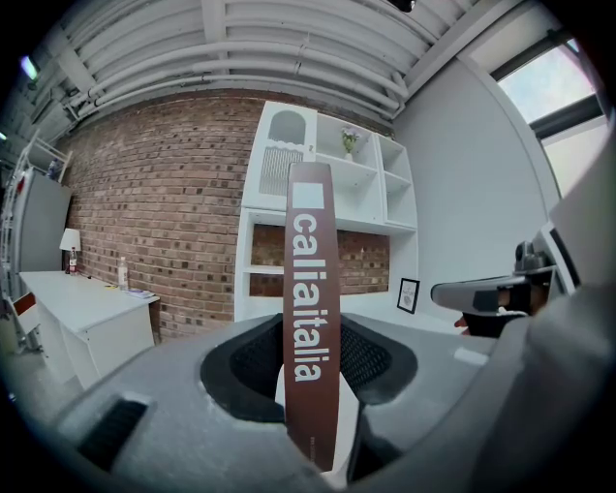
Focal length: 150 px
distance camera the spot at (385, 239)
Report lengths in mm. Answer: 1085 mm
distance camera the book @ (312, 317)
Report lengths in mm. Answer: 90 mm
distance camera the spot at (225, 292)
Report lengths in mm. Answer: 788 mm
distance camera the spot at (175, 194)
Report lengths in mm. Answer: 731 mm
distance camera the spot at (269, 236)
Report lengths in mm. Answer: 869 mm
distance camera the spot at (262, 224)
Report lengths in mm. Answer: 784 mm
